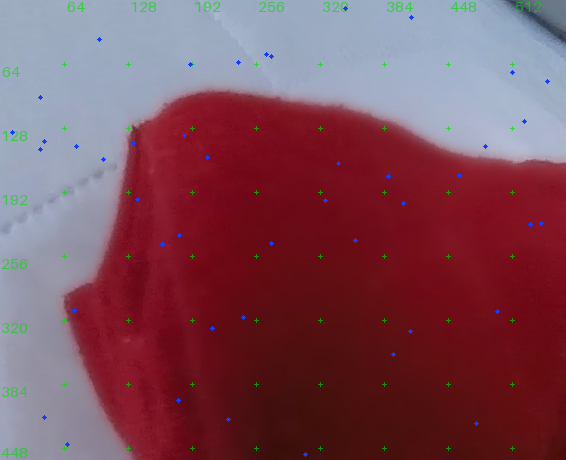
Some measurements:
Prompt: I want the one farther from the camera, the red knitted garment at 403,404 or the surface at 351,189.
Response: The surface at 351,189.

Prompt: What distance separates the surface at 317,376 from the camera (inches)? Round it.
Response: 3 in.

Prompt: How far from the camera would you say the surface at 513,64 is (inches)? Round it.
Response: 12 in.

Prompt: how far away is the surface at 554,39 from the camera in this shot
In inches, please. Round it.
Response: 15 in.

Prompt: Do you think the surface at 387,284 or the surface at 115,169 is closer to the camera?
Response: The surface at 387,284.

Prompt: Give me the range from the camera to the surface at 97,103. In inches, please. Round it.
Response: 7 in.

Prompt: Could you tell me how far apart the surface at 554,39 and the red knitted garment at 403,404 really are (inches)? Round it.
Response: 15 in.

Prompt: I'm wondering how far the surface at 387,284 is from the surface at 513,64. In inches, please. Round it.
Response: 11 in.

